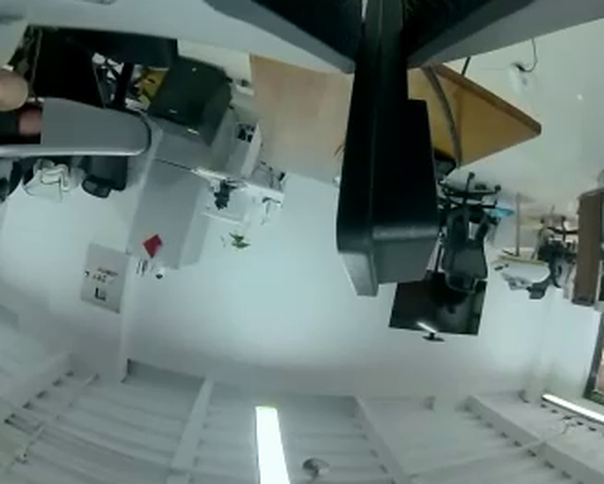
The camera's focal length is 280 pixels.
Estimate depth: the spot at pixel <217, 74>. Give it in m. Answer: 1.77 metres
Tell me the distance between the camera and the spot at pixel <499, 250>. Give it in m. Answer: 2.87 metres
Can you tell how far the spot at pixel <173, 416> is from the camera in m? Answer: 2.37 metres
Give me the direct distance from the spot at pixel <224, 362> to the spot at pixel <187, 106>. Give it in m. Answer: 2.34 metres
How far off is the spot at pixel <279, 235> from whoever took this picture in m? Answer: 2.86 metres
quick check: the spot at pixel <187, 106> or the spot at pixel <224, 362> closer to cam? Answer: the spot at pixel <187, 106>
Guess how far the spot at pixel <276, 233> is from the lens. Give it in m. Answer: 2.85 metres
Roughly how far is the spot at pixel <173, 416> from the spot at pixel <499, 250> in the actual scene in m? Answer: 3.95 metres
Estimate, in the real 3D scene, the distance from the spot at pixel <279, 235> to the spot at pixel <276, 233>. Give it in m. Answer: 0.04 metres
